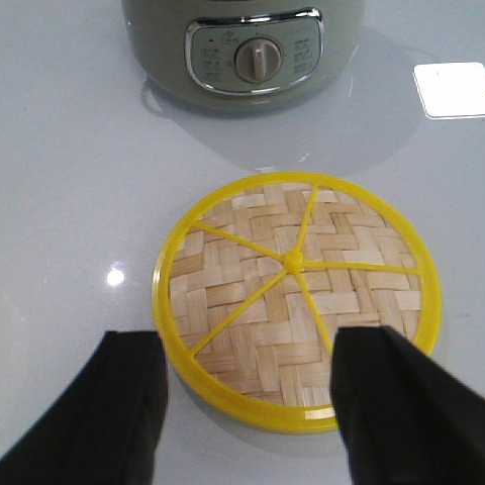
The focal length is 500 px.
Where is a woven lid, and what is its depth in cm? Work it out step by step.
Position in the image: (283, 258)
Edge pixels: (186, 380), (394, 210)
Apparent size = √((394 - 186)² + (380 - 210)²) = 269 px
Real size ≈ 22.0 cm
Distance = focal length · real size / apparent size = 500 · 22.0 / 269 = 40.9 cm
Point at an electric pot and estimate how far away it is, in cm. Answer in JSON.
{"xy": [224, 55], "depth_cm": 43.2}
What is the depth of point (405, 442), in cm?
8.0
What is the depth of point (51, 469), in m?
0.070
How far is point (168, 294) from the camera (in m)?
0.387
